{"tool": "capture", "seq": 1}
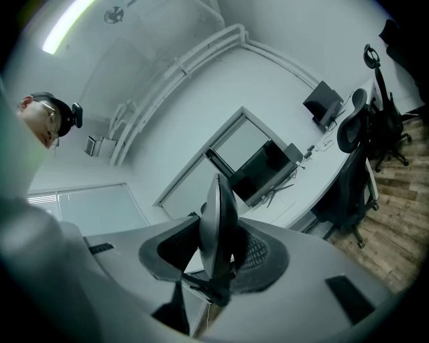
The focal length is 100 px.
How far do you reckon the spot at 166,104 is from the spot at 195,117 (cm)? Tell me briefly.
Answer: Straight line: 70 cm.
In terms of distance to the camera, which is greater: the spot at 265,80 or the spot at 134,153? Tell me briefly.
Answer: The spot at 134,153 sits farther back.
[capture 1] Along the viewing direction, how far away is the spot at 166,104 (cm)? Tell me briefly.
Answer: Maybe 150 cm.
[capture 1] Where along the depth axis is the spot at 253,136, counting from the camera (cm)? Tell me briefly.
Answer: The camera is 132 cm from the spot at 253,136.
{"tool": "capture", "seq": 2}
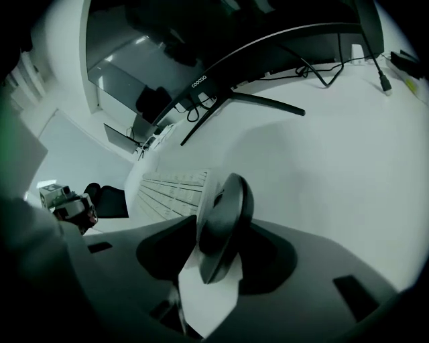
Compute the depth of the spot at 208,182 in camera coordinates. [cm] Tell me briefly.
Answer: Depth: 13 cm.
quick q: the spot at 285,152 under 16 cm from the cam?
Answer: Yes.
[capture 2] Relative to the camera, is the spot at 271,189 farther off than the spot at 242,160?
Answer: No.
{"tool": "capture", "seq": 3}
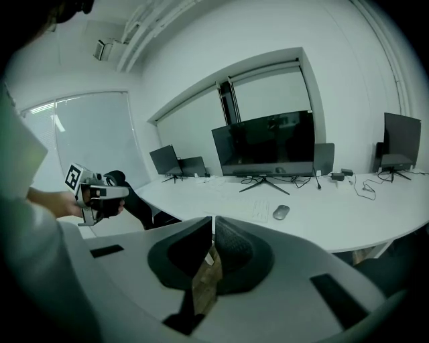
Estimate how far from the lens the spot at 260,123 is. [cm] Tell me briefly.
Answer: 50 cm or so.
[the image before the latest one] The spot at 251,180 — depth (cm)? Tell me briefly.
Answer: It's about 12 cm away.
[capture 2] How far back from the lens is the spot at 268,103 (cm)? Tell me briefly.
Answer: Close to 16 cm.
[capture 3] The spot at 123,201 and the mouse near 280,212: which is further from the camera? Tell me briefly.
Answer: The mouse near 280,212, by depth.
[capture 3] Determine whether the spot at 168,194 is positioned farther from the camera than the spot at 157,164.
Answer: No.
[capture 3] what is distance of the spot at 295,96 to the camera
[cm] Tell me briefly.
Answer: Depth: 62 cm.
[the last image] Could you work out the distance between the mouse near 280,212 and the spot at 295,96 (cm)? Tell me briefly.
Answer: They're about 95 cm apart.
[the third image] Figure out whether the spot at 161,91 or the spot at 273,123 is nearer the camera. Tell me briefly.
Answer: The spot at 273,123 is the nearer one.
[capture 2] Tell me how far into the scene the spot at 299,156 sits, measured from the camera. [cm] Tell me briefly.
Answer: I'd estimate 10 cm.
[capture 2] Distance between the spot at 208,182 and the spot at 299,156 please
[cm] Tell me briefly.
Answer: I'd say 12 cm.
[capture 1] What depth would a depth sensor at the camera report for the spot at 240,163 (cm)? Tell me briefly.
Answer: It's roughly 137 cm from the lens.
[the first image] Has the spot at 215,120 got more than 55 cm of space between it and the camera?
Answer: Yes.
